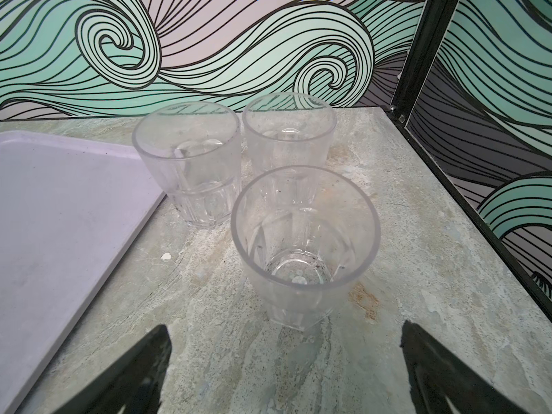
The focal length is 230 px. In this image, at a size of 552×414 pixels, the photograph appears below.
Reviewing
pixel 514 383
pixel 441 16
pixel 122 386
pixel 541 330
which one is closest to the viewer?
pixel 122 386

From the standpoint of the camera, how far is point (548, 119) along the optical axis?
23.3 centimetres

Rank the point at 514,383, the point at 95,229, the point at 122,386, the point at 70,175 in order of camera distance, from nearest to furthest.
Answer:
the point at 122,386, the point at 514,383, the point at 95,229, the point at 70,175

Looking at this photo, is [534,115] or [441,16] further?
[441,16]

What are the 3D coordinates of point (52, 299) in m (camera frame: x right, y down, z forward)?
(-0.177, 0.069, 0.192)

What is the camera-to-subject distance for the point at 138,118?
37.8cm

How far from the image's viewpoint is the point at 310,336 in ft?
0.58

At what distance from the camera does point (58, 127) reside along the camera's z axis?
0.36 meters

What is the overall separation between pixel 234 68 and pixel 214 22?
6.3cm

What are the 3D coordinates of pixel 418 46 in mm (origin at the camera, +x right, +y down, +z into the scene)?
(240, -253, 380)

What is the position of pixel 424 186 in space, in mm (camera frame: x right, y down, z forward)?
(182, -24, 280)

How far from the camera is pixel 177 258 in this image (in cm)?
21.8

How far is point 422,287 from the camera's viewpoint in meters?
0.20

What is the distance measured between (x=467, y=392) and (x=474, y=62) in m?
0.40

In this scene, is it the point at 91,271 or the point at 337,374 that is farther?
the point at 91,271

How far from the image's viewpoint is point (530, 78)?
24.6 centimetres

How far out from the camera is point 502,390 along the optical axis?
0.501ft

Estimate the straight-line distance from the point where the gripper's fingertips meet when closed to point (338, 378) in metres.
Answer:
0.10

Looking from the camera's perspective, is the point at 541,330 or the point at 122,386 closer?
the point at 122,386

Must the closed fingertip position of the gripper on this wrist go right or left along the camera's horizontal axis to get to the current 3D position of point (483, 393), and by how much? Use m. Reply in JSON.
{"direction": "right", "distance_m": 0.052}

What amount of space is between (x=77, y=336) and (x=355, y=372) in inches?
7.88

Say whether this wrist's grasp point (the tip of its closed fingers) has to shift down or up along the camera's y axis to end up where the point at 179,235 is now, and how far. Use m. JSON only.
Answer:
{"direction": "up", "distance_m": 0.023}

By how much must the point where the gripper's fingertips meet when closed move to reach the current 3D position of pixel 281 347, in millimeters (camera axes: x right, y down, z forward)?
(2, 46, 76)

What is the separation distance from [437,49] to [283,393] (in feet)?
1.60

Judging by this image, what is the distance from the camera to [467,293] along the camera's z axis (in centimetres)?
19.5

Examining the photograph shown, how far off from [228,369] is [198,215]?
0.12m

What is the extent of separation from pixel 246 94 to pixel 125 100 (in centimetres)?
20.7
